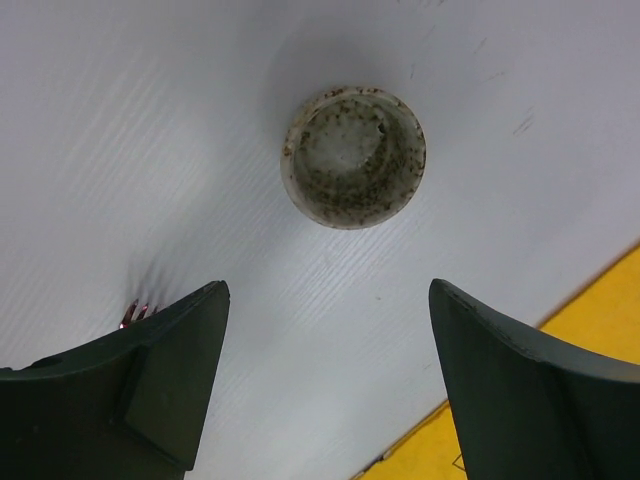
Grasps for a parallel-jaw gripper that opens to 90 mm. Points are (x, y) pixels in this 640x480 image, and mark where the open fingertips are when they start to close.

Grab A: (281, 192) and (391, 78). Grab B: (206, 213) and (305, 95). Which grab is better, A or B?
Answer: A

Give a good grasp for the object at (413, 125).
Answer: [[282, 194], [415, 105]]

